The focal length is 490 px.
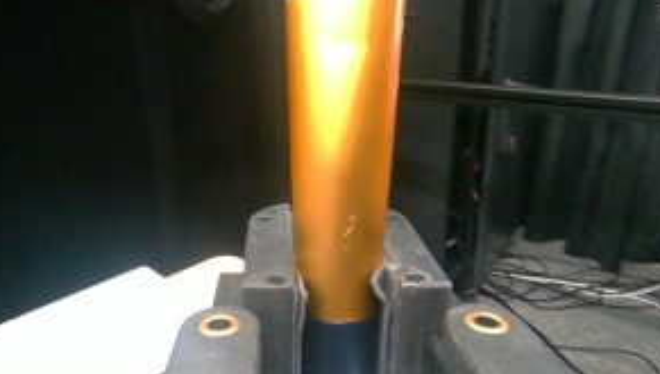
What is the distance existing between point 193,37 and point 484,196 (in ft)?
3.01

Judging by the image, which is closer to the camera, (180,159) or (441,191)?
(180,159)

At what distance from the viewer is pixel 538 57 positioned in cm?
178.8

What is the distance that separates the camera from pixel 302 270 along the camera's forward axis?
0.08m

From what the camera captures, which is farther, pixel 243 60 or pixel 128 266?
pixel 243 60

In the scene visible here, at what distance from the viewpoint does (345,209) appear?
0.08 m

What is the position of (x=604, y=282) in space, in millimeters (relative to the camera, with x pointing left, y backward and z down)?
(-948, -1787, 334)

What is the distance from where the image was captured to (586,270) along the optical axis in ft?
6.12

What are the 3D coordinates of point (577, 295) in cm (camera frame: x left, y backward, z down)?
(-82.2, -171.0, 36.7)

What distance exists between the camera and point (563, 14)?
1.73 metres

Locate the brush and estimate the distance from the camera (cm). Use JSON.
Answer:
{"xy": [343, 148], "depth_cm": 7.8}

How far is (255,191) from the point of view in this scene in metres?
1.48

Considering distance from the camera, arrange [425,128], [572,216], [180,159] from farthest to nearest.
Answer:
[572,216] → [425,128] → [180,159]

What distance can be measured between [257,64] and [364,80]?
4.323 ft

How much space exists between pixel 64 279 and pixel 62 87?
0.42 m

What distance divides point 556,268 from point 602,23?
84.4 cm

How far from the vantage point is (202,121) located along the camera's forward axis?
4.186ft

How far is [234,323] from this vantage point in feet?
0.23
